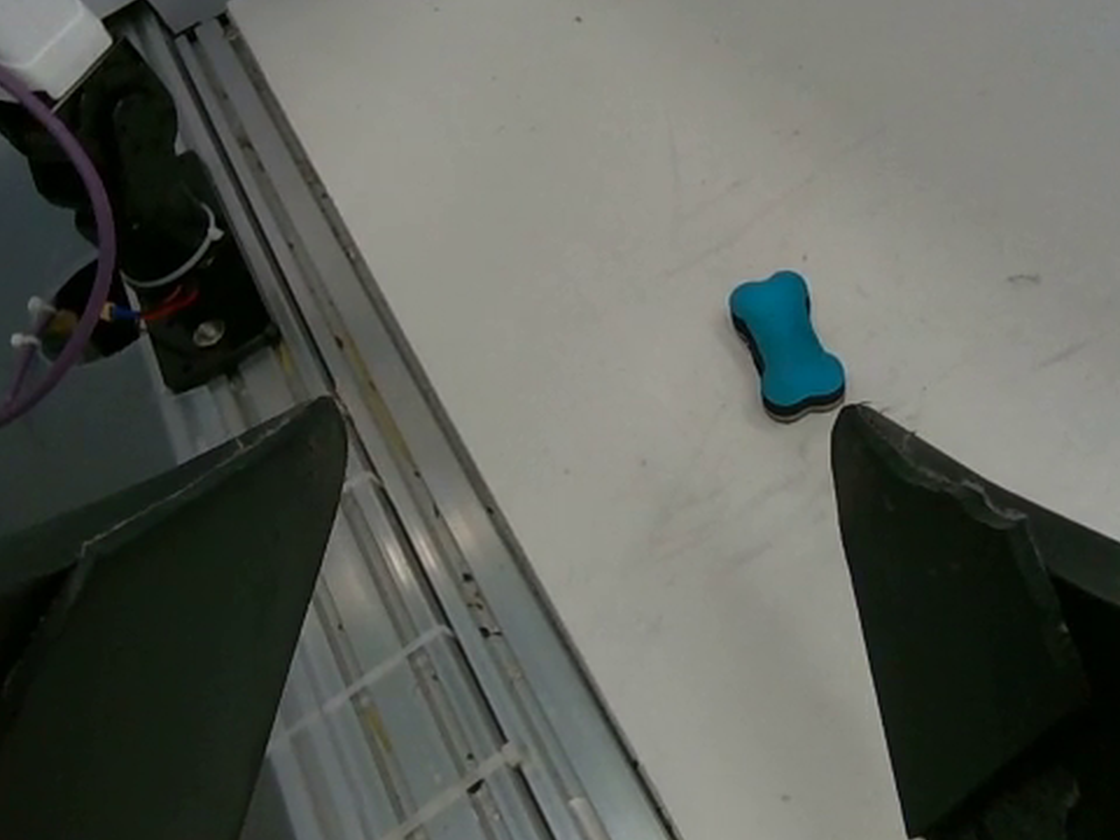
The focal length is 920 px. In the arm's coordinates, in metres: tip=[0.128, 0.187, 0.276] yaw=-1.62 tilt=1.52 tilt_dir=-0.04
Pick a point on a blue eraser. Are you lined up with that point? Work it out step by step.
Blue eraser: at (799, 369)
Where the gripper would land if lowered vertically: (755, 754)
Gap right in the picture ≈ 0.034 m
Gap up in the picture ≈ 0.161 m
Picture right, in the arm's axes = (cos(yaw), sin(yaw)) = (cos(-1.62), sin(-1.62)) = (-0.049, -0.999)
Picture up, in the arm's axes = (-sin(yaw), cos(yaw)) = (0.999, -0.049)
Move = gap right · picture right + gap up · picture up = 0.034 · (-0.049, -0.999) + 0.161 · (0.999, -0.049) = (0.159, -0.042) m
Goal = tip + move = (0.128, 0.187) + (0.159, -0.042) = (0.287, 0.145) m
Distance to move = √(0.159² + (-0.042)²) = 0.164 m
Lined up (within 0.02 m)? 0.164 ≥ 0.02, so no
